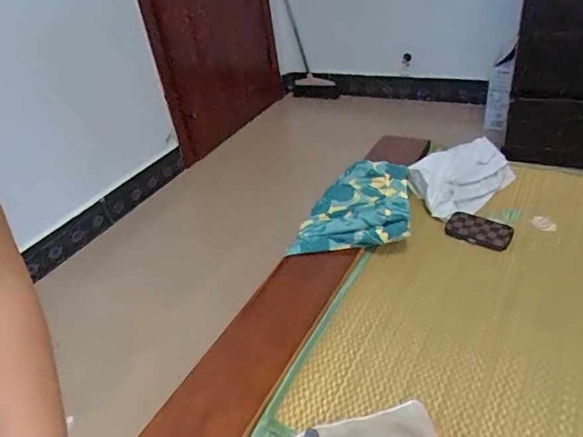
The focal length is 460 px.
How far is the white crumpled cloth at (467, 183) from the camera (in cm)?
91.3
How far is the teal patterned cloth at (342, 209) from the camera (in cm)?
84.4
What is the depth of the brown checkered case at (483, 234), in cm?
80.9
